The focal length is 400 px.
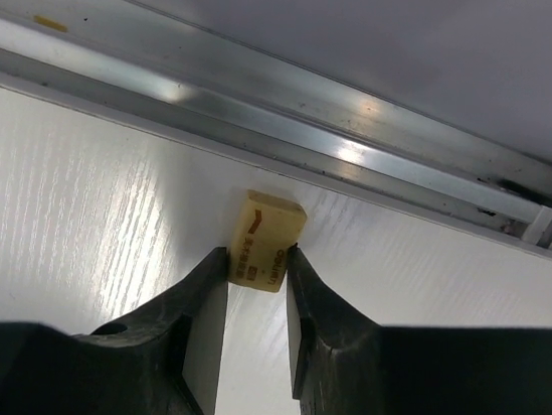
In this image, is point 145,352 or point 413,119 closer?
point 145,352

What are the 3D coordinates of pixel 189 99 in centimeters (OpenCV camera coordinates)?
(-3.1, -3.9, 14.2)

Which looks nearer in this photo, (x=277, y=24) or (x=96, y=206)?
(x=96, y=206)

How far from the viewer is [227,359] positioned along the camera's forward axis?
0.17 m

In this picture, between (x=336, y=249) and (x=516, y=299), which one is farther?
(x=516, y=299)

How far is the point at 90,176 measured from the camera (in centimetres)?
13.0

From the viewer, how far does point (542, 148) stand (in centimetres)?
20.5

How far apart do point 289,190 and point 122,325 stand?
0.268 ft

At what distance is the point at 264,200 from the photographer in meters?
0.14

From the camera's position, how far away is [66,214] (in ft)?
0.44

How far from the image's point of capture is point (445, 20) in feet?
0.52

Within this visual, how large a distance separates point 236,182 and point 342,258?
0.05 meters

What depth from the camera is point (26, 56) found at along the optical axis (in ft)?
0.42

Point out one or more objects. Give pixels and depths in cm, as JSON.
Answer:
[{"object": "counter", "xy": [63, 169], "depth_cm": 12.8}, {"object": "tan eraser", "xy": [265, 238], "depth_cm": 13.7}, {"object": "shiny brushed metal rail", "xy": [273, 89], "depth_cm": 17.2}]

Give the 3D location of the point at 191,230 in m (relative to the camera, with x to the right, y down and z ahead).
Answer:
(-0.031, 0.008, 0.144)

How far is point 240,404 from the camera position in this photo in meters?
0.18

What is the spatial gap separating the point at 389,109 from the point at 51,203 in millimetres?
147

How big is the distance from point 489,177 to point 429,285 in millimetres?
78
